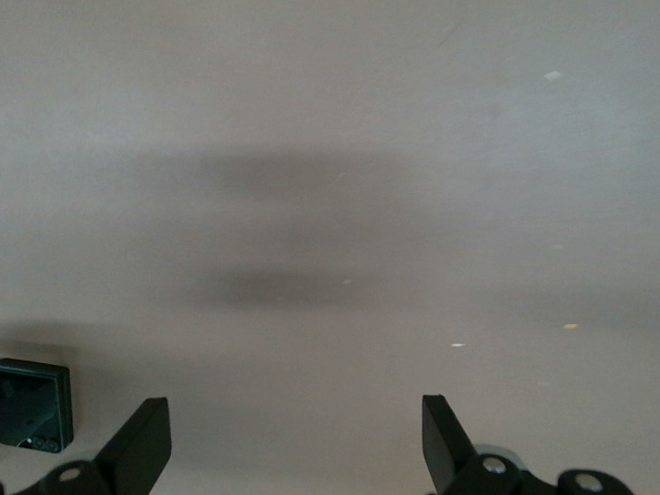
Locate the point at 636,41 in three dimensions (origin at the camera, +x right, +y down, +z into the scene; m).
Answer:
(0.195, -0.131, 0.273)

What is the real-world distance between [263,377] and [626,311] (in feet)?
0.93

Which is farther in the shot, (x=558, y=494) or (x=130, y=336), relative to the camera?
(x=130, y=336)

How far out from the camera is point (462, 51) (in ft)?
0.95

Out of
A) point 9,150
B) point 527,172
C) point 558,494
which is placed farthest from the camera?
point 9,150

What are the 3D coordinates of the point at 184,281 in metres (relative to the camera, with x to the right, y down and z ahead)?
(-0.120, 0.028, 0.353)

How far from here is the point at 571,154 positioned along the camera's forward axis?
29.2 centimetres

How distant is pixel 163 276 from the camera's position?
0.35 meters

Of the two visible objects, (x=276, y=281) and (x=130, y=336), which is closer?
(x=276, y=281)

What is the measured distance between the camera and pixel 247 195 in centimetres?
33.1

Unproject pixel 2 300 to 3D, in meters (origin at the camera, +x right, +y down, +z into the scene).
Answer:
(-0.297, 0.048, 0.381)

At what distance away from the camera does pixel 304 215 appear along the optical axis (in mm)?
328

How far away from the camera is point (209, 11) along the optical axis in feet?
1.00

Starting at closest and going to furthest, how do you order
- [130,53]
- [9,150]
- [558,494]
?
[558,494] < [130,53] < [9,150]

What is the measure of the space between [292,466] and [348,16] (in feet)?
1.20

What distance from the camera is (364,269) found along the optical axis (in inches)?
12.99

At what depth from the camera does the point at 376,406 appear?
0.35 meters

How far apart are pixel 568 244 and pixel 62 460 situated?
1.611ft

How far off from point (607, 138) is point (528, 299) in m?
0.12

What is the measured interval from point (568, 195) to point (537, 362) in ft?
0.41

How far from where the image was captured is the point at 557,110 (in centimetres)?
28.8

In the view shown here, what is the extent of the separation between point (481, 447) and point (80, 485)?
0.33 m
